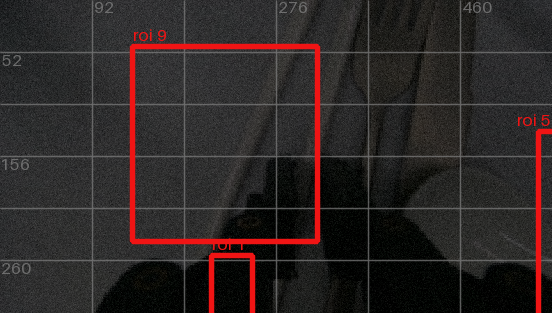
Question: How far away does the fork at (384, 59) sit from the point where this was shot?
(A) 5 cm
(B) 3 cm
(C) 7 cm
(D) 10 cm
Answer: (D)

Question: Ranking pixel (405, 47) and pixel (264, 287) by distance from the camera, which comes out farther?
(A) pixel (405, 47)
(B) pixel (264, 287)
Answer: (A)

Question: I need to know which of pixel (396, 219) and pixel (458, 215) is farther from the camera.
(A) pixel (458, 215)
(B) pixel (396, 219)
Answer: (A)

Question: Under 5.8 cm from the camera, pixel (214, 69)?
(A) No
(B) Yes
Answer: (A)

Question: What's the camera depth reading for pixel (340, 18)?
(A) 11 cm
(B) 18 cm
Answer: (A)

